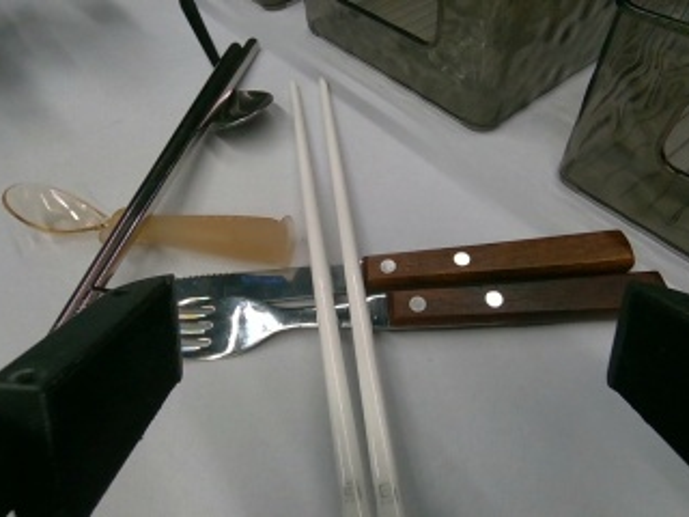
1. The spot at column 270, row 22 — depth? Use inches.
I'd estimate 12.2 inches.
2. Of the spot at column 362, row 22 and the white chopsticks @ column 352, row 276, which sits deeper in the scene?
The spot at column 362, row 22 lies farther out.
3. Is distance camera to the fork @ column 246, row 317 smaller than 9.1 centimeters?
no
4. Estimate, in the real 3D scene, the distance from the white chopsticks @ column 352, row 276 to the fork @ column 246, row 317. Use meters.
It's about 0.042 meters.
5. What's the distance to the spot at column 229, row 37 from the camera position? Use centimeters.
It's roughly 30.4 centimeters from the lens.
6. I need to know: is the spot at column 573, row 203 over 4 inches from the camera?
yes
